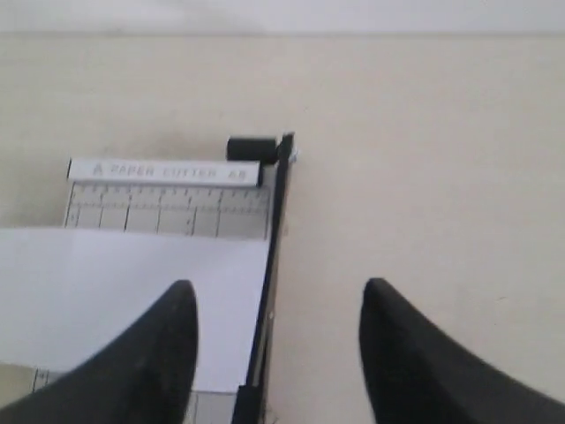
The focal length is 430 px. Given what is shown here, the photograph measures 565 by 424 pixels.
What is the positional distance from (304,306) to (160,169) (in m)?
0.17

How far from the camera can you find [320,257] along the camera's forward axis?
371 millimetres

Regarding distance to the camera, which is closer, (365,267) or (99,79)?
(365,267)

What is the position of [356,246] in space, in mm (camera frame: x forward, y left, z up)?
(369, -66, -49)

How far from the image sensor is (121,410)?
0.208 feet

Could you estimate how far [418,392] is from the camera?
78 mm

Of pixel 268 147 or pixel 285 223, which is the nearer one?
pixel 268 147

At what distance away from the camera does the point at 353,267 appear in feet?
1.20

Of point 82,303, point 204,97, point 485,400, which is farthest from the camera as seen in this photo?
point 204,97

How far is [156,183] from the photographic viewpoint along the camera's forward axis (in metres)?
0.36

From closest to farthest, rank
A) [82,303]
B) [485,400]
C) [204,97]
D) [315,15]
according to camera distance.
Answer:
[485,400] → [82,303] → [315,15] → [204,97]

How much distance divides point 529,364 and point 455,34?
11.01 inches

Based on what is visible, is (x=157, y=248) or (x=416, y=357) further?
(x=157, y=248)

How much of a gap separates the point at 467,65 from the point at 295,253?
22.4 cm

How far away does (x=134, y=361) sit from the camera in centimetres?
7.7

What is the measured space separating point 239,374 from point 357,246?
0.450 feet

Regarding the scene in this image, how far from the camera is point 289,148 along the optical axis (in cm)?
35.3

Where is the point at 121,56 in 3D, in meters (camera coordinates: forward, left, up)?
(0.446, 0.159, 0.133)

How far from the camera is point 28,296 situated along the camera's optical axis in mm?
359

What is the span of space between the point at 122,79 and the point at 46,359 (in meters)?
0.26

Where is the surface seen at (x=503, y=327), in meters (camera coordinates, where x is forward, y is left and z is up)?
(0.339, -0.173, -0.107)

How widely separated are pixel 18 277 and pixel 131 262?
99mm

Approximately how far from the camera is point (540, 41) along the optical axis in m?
0.38
